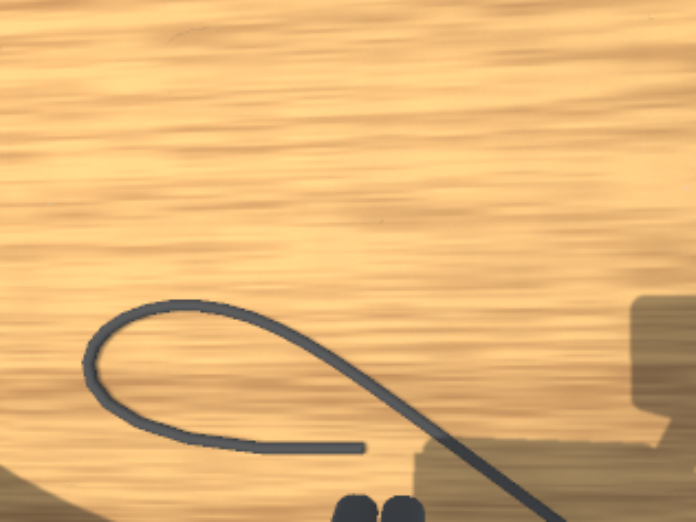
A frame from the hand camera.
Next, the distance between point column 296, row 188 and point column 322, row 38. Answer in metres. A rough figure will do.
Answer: approx. 0.07 m
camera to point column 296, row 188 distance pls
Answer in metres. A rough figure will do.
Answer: approx. 0.27 m
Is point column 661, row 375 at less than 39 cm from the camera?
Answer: yes
